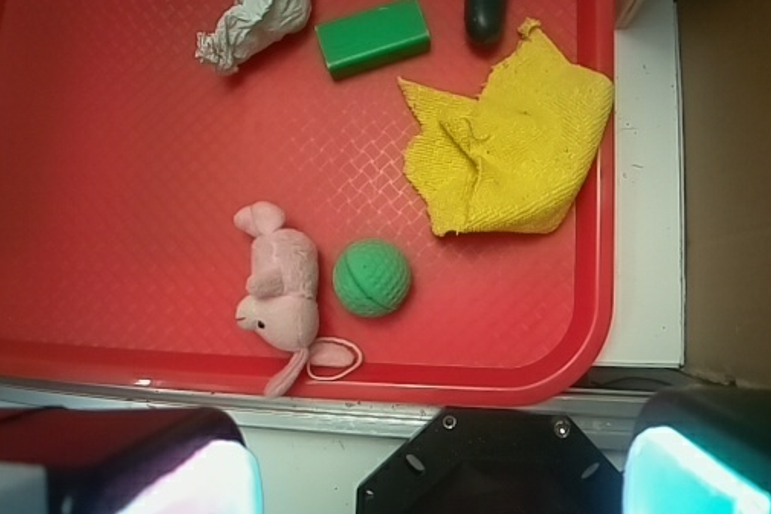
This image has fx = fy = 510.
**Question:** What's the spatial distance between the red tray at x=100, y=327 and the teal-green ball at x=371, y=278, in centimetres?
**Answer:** Approx. 15.9 centimetres

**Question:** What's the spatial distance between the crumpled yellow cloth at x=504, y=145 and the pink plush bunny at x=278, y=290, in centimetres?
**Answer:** Approx. 13.2 centimetres

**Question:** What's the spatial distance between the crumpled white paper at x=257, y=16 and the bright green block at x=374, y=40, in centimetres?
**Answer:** Approx. 6.1 centimetres

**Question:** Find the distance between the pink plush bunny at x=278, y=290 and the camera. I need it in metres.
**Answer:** Approx. 0.242 metres

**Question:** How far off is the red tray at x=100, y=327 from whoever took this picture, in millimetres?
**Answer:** Approx. 269 millimetres

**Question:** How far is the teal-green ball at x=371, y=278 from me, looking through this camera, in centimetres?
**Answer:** Approx. 24.0 centimetres

